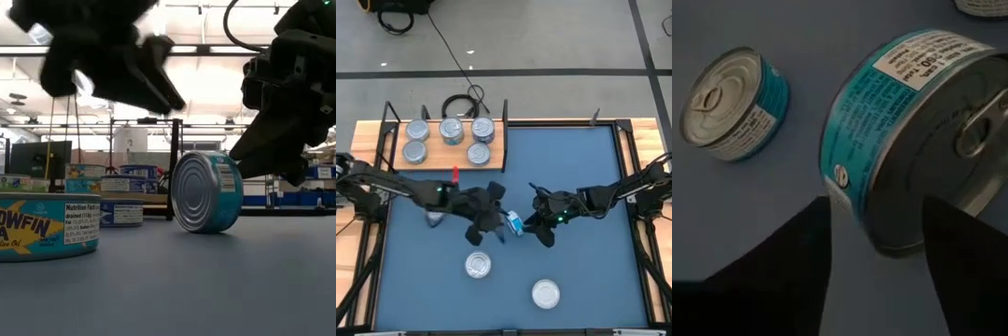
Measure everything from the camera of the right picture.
How far do the fingertips need to slide left or right to match up with the teal-labelled tin @ (935,138)? Tell me briefly.
Answer:
Probably 0.019m to the right.
What distance lies between the pull-tab lid @ (946,186) and the tips of the gripper? Answer in a sentence.
Answer:
The fingertips are 0.034m from the pull-tab lid @ (946,186).
Compute the depth of the teal-labelled tin @ (935,138) in camera coordinates. Tell me briefly.
Answer:
About 0.110m from the camera.
